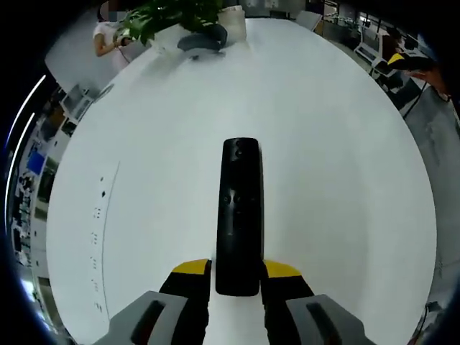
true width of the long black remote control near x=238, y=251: 3.8 centimetres
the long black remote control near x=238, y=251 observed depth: 11.1 centimetres
